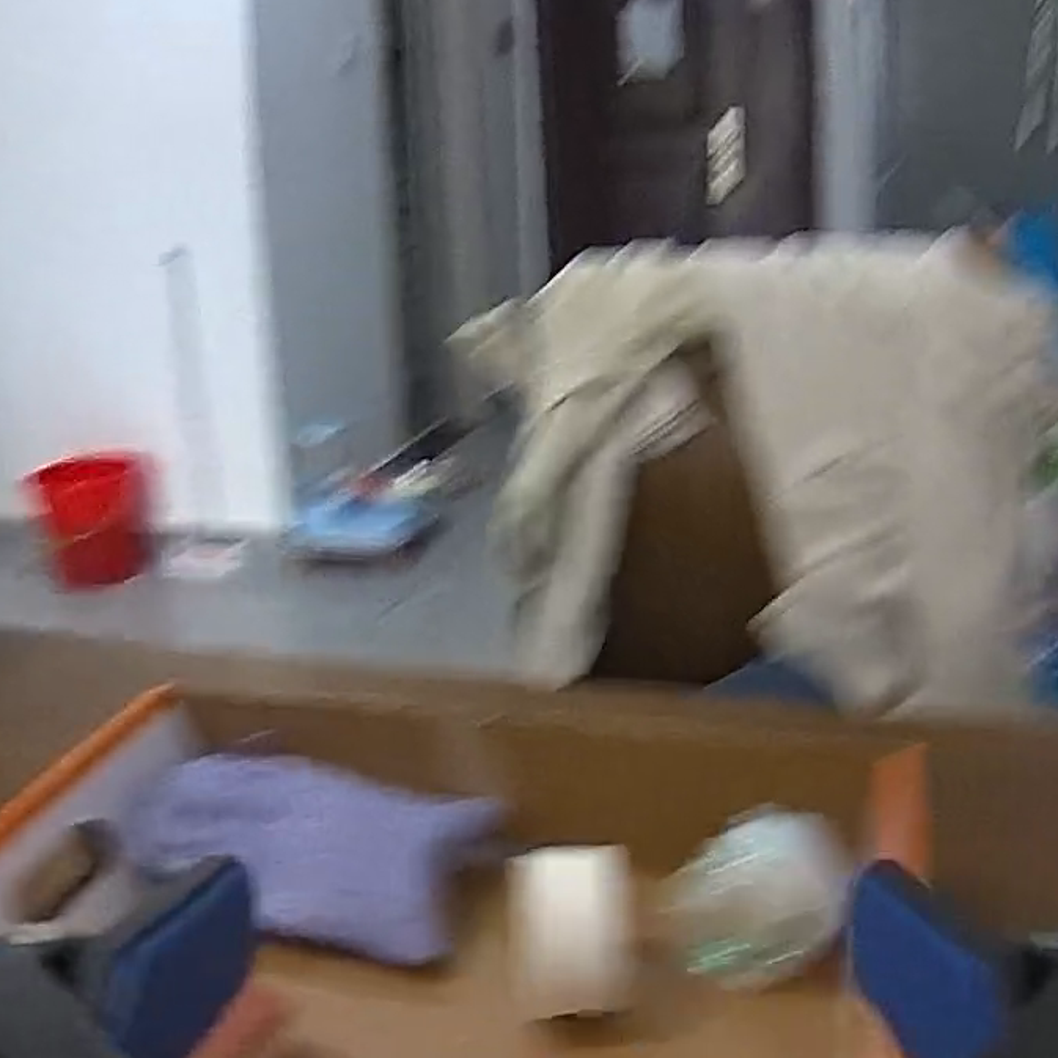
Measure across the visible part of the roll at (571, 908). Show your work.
Physical span ≈ 6.0 cm
Edges: (569, 847), (577, 1019)
Span in pixels = √((577 - 569)² + (1019 - 847)²) = 172 px
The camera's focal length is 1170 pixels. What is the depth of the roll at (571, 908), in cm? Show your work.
Depth = focal length × physical span / span in pixels = 1170 × 6.0 / 172 = 40.8 cm
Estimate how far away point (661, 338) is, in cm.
108.6
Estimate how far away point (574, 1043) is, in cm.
38.8
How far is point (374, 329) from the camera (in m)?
3.410
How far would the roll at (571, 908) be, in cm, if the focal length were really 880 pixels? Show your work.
Depth = focal length × physical span / span in pixels = 880 × 6.0 / 172 = 30.7 cm
